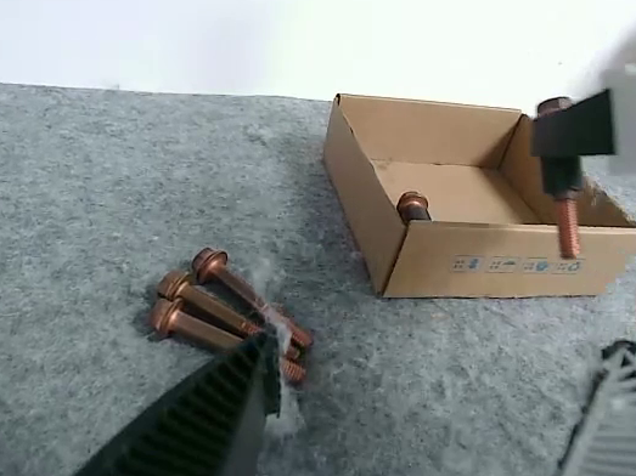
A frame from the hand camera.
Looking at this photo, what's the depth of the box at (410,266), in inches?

Roughly 11.5 in from the viewpoint.

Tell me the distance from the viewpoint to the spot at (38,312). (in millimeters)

It's roughly 252 mm from the lens.

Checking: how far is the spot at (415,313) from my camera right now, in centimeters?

About 30.1 cm.

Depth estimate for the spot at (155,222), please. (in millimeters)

Looks like 321 mm.

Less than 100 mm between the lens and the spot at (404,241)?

no

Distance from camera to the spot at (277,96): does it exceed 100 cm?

no

